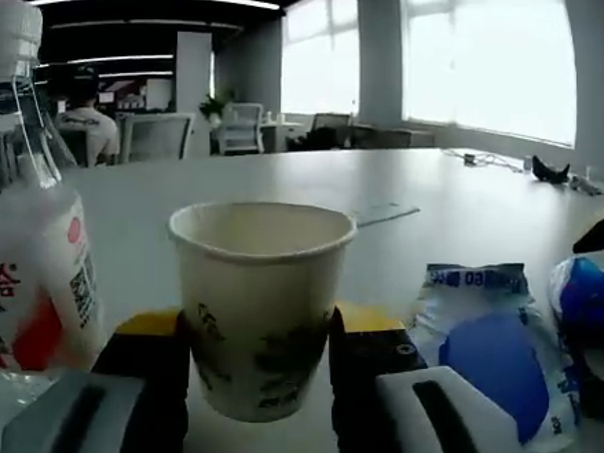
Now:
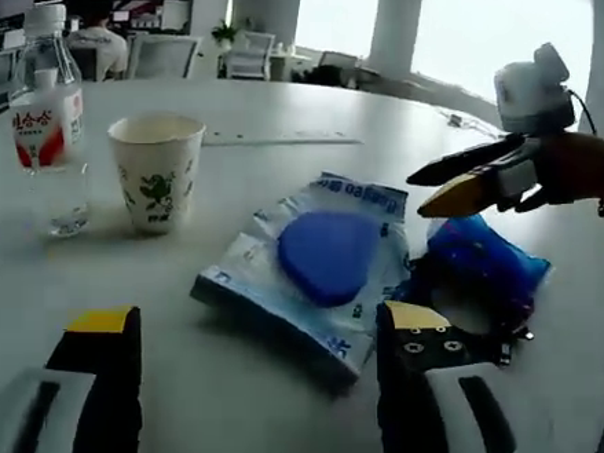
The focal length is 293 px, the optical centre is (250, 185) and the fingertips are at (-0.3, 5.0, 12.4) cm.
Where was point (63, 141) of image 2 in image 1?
[61, 321]
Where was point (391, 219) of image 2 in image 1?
[522, 301]
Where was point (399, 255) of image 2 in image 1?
[551, 341]
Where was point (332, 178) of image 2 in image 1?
[445, 270]
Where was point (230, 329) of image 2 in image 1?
out of view
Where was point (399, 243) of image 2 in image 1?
[543, 326]
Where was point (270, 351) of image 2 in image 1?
out of view
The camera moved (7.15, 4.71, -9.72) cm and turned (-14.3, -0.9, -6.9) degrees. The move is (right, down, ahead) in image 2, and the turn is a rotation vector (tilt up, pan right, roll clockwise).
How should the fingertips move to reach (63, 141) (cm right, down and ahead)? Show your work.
Same point in image 1: (61, 321)
Lens distortion: too large to triangulate
Depth: about 16.9 cm
Right of the camera: about -12.8 cm
Down from the camera: about -3.1 cm
From the fingertips = (right, down, depth) - fingertips = (-12.8, -3.1, 16.9) - (-0.3, 5.0, 12.4) = (-12.5, -8.1, 4.5) cm
If I closed now, would that point be between the fingertips? no
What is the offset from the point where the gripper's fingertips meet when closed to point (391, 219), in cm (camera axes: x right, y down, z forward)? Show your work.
Same point in image 1: (522, 301)
Lens distortion: too large to triangulate
Depth: about 25.5 cm
Right of the camera: about 13.5 cm
Down from the camera: about 3.2 cm
From the fingertips = (right, down, depth) - fingertips = (13.5, 3.2, 25.5) - (-0.3, 5.0, 12.4) = (13.8, -1.8, 13.1) cm
If I closed now, would that point be between the fingertips? no
